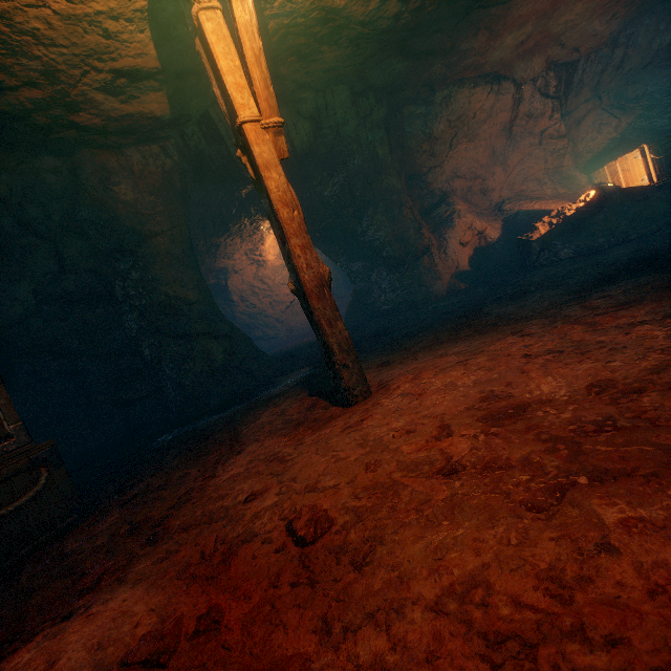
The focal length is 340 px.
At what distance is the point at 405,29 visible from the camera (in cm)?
550

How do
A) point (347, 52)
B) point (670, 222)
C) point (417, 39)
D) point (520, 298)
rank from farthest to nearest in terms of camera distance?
point (670, 222), point (417, 39), point (347, 52), point (520, 298)

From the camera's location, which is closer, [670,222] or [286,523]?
[286,523]

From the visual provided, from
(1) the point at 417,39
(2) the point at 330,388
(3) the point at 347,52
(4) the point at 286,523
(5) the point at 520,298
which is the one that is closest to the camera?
(4) the point at 286,523

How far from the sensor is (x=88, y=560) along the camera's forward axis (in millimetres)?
2307

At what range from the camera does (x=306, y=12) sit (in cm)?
457

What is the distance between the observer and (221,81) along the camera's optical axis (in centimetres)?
316

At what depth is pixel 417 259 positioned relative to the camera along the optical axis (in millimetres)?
9391

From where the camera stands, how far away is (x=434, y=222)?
1022 centimetres

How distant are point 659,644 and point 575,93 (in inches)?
547

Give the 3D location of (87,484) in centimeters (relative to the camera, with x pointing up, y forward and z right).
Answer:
(-188, 421, -311)

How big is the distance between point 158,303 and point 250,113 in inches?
170

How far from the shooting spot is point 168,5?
380 centimetres

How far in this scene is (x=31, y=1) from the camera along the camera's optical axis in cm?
311

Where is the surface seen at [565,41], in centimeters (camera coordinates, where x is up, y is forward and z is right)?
(746, 852, 584)

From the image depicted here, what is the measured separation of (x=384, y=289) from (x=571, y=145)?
7.59 metres

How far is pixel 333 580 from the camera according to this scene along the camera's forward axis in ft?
4.41

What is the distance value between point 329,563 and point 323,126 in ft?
27.9

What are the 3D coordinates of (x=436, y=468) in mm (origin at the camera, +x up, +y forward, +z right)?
(-696, 1761, 531)

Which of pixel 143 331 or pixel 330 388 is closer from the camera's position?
pixel 330 388

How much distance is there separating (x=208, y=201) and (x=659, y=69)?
529 inches

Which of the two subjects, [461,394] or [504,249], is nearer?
[461,394]

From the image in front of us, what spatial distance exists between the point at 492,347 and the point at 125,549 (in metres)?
3.48
